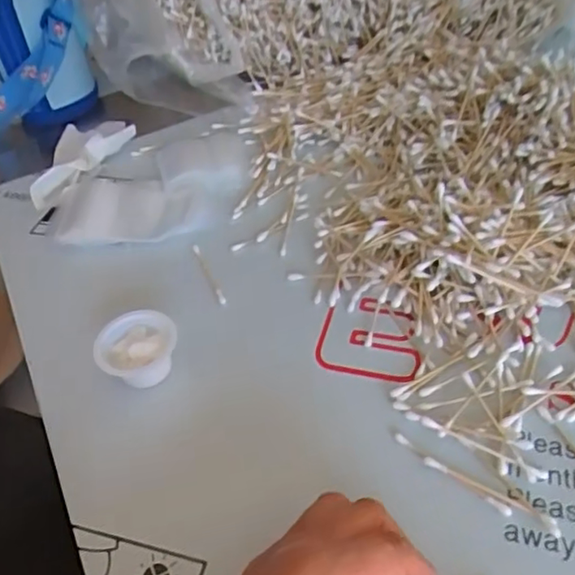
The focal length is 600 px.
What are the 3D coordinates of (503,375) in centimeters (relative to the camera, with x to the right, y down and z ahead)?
(13.4, 5.5, 37.3)

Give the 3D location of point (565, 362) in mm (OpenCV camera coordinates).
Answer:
(175, 47, 378)

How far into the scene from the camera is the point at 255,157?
56.2 centimetres

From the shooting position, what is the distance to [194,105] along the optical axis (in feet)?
2.120

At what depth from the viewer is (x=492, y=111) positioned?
516 millimetres

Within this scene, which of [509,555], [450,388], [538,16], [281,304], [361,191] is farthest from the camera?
[538,16]

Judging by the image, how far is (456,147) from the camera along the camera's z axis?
0.522m

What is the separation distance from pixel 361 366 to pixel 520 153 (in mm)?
225

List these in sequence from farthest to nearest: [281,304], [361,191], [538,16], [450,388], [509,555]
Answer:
[538,16] > [361,191] > [281,304] > [450,388] > [509,555]

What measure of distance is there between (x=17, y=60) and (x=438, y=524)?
58.0 cm

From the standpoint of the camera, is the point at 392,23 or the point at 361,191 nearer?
the point at 361,191

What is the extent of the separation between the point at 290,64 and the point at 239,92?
2.51 inches

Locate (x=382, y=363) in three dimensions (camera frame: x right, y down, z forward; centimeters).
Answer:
(6.3, 5.1, 40.1)

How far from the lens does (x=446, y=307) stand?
410mm

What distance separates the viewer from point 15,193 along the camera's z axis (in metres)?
0.576

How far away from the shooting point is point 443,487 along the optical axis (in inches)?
13.16

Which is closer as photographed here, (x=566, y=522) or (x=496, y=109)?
(x=566, y=522)

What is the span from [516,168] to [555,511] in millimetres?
281

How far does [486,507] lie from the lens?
0.323 meters

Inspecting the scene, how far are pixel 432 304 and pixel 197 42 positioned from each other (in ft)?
1.271

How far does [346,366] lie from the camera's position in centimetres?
40.2

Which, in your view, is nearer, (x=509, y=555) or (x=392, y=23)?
(x=509, y=555)

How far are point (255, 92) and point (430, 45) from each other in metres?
0.187
